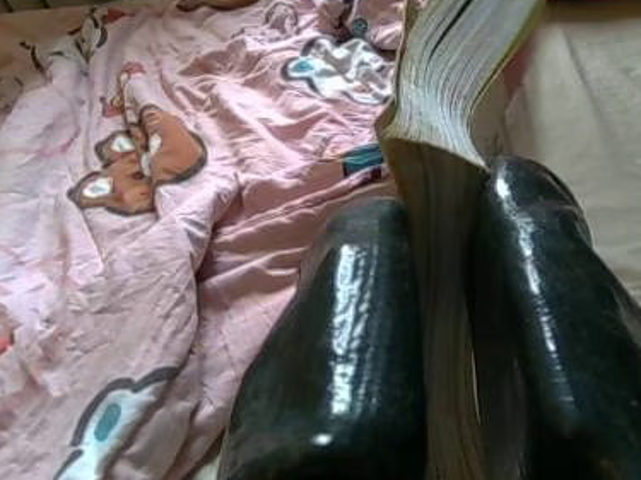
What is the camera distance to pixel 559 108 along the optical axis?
2.438 feet

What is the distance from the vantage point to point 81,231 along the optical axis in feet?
2.634

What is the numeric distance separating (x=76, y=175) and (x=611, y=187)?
0.647 meters

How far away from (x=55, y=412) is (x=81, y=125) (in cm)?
54.8

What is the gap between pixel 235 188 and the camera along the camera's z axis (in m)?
0.689

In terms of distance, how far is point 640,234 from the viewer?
575mm

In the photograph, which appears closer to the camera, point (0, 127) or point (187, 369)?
point (187, 369)

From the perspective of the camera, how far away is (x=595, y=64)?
782 mm

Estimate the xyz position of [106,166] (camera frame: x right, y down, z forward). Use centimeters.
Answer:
(-27.1, -9.4, 90.6)

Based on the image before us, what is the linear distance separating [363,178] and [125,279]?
0.225 m

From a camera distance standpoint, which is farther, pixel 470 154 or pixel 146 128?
pixel 146 128

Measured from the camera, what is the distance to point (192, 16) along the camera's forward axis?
1205 millimetres

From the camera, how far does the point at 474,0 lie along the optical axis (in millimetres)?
113

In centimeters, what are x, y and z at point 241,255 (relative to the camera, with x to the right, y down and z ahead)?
(-7.2, 1.4, 64.1)

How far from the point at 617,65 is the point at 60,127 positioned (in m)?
0.734

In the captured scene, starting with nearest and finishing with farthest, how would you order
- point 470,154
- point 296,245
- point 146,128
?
point 470,154 < point 296,245 < point 146,128

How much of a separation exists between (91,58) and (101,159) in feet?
0.996

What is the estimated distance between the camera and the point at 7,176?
2.884 ft

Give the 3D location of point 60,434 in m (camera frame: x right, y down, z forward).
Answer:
(-0.185, 0.140, 0.519)

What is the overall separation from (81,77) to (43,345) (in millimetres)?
605

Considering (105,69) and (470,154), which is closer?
(470,154)

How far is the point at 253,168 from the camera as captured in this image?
30.83 inches

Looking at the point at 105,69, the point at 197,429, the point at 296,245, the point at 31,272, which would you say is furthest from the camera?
the point at 105,69
